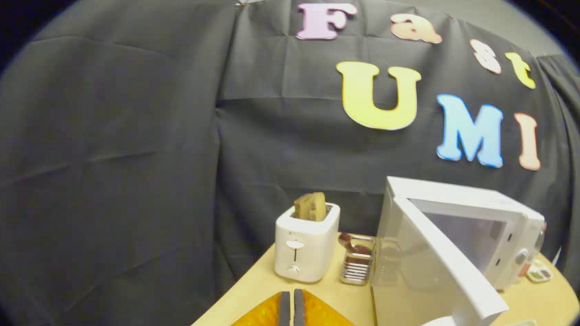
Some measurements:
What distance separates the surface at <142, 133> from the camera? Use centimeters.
55.9 centimeters
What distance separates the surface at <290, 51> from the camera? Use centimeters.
86.7 centimeters
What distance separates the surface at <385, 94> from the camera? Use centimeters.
80.6 centimeters
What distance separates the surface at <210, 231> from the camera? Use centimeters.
83.9 centimeters
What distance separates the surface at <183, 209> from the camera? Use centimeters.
71.2 centimeters
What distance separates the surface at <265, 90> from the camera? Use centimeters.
87.2 centimeters
